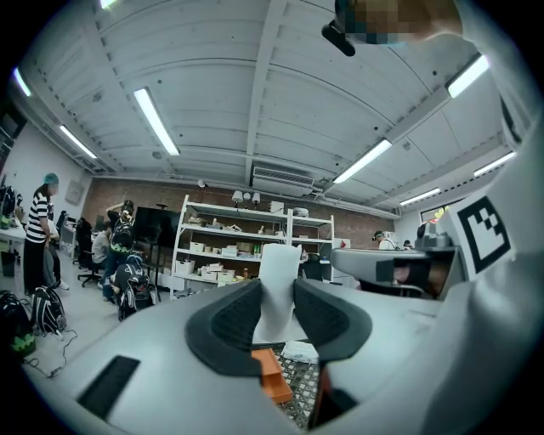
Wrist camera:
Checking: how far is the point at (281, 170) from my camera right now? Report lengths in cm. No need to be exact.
260 cm
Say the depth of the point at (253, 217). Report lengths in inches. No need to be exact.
105 in
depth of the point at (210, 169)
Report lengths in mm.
2825 mm
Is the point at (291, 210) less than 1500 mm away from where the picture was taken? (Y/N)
N
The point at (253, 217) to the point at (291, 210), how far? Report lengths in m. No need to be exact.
0.81 m
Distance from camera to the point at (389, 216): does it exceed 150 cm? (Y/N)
Y
